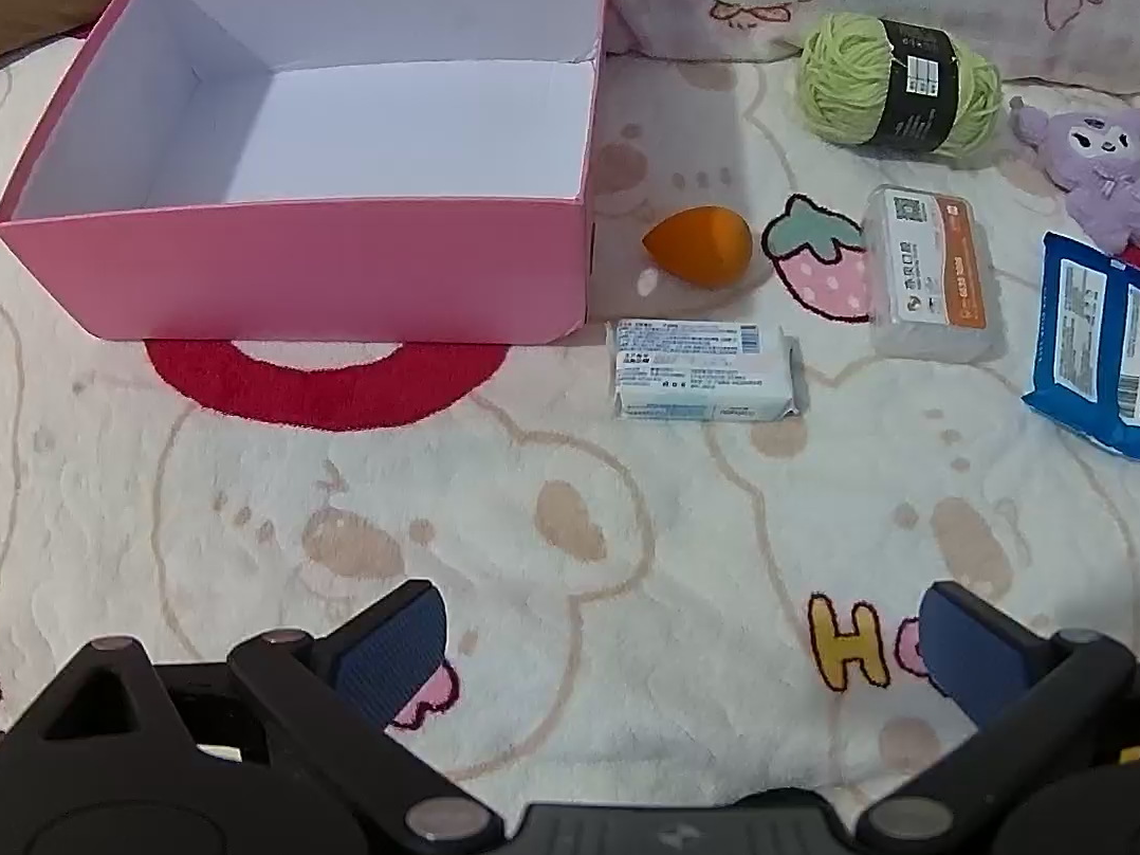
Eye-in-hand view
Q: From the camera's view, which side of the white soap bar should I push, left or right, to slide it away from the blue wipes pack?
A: Right
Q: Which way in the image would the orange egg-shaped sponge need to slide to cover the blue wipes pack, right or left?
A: Right
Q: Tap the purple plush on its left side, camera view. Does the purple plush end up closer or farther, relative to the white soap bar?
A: Farther
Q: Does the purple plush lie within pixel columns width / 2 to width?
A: Yes
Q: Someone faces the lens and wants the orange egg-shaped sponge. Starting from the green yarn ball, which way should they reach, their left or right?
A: Right
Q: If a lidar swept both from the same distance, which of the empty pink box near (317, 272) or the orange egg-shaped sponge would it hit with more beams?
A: The empty pink box
